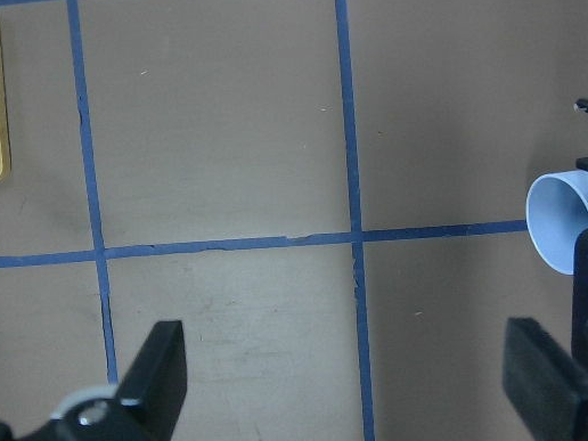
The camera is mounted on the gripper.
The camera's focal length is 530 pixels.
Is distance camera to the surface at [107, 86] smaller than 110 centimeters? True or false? True
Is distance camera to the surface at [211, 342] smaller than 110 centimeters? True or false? True
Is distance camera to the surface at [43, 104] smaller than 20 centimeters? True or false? False
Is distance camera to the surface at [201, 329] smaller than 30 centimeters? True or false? False
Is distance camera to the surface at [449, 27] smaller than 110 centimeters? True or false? True
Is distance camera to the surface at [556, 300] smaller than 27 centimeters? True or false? False
